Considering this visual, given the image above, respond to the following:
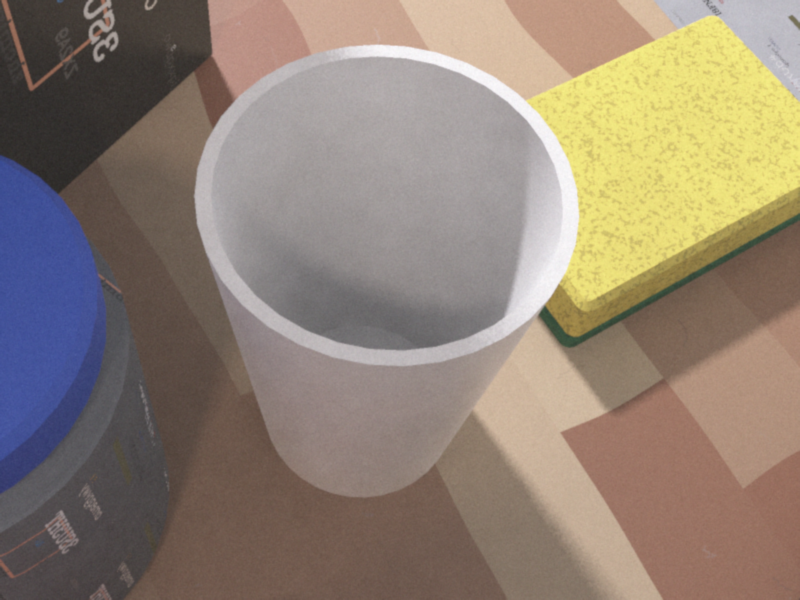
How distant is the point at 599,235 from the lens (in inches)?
11.94

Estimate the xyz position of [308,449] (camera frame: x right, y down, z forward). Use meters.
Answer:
(-0.021, 0.034, 0.257)

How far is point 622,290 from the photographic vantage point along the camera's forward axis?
0.297m

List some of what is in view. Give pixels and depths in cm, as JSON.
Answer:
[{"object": "cup", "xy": [380, 251], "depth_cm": 28.0}]

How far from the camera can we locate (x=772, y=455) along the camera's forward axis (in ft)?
0.996

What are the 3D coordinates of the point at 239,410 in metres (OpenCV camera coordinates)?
(-0.043, 0.029, 0.296)

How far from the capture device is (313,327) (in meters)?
0.300

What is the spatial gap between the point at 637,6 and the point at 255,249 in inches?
7.63

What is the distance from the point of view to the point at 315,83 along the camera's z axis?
22.8cm

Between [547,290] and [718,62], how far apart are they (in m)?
0.166

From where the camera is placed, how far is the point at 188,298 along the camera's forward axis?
12.25 inches

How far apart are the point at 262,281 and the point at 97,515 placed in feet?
0.224

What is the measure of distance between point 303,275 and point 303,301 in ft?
0.036

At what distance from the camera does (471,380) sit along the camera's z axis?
8.50 inches

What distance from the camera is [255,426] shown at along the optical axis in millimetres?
295

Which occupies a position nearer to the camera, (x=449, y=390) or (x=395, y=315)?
(x=449, y=390)

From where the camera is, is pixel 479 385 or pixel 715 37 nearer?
pixel 479 385

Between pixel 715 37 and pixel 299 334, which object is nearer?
pixel 299 334
